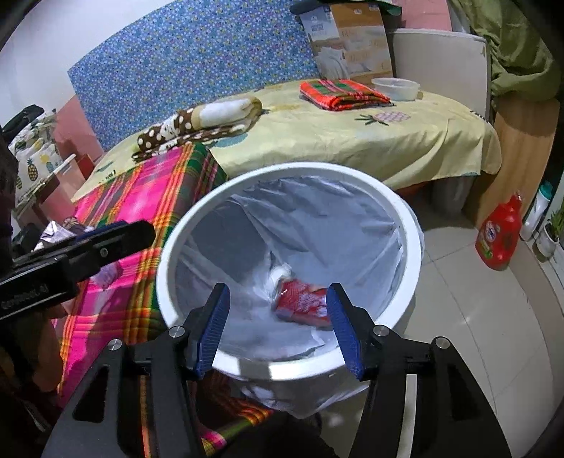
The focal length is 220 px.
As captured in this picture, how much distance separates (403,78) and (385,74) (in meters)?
0.106

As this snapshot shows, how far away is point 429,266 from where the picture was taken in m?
0.653

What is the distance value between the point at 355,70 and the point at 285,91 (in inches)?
15.43

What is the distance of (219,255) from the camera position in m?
0.277

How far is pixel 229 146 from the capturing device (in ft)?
1.909

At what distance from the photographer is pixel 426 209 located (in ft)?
2.757

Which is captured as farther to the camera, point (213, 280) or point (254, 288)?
point (254, 288)

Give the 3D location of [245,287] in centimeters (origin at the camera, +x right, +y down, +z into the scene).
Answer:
(-5.2, 8.4, 30.5)

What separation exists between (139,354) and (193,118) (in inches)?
29.75

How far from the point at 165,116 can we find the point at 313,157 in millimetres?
1227

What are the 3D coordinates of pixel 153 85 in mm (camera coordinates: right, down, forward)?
(-809, -929, 1016)

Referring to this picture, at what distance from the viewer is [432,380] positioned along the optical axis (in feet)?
0.161

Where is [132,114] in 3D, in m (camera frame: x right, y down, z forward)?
(-1.001, -0.790, 1.097)

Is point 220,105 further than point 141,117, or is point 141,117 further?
point 141,117

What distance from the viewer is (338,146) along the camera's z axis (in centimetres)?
50.2

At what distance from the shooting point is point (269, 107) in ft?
2.713

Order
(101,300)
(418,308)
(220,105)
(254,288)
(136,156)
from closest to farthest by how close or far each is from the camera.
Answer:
(101,300)
(254,288)
(418,308)
(220,105)
(136,156)

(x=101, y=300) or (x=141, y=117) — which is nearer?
(x=101, y=300)

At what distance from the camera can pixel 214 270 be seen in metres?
0.263

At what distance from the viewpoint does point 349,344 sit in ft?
0.255

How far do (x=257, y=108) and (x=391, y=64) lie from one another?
80.2 centimetres

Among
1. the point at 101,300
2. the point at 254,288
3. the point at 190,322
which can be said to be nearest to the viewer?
the point at 190,322

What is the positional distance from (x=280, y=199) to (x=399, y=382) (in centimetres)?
26.5
